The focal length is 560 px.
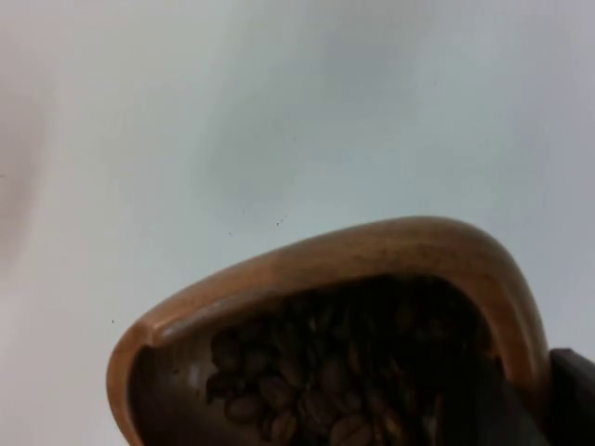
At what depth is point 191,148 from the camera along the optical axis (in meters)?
0.318

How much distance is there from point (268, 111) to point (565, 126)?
0.530ft

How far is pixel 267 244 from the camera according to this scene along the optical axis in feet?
1.053

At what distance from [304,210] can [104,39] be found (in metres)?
0.145

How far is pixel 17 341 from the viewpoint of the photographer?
1.088 feet

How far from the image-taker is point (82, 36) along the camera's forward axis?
0.315 m

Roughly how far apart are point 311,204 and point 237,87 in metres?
0.077

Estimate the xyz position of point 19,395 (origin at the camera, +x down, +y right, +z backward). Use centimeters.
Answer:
(9.2, -16.2, -33.4)

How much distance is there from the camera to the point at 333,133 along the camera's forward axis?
314 millimetres

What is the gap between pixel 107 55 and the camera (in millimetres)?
315

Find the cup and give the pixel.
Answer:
[324,268]

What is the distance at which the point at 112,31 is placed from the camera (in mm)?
314

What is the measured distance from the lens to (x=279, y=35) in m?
0.311

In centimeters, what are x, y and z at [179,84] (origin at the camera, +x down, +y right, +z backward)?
(-8.6, -6.4, -31.5)
